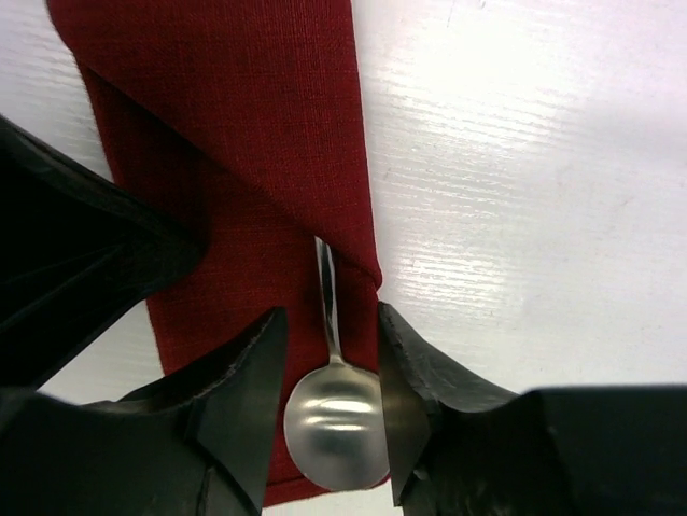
(1) Find the distance between the spot at pixel 528,211 and the single maroon napkin at 247,128. I need it in cm.
Solution: Somewhere around 11.1 centimeters.
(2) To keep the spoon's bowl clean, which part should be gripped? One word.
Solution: handle
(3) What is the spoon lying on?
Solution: a dark red cloth
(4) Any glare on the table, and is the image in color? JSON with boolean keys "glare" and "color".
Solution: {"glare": true, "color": true}
(5) Which has the larger depth value, the single maroon napkin at 247,128 or the white table at 537,214?
Solution: My answer is the white table.
(6) Compute the depth of the spot at pixel 528,211 in camera coordinates. I need it in cm.
Solution: Estimated at 16.8 centimeters.
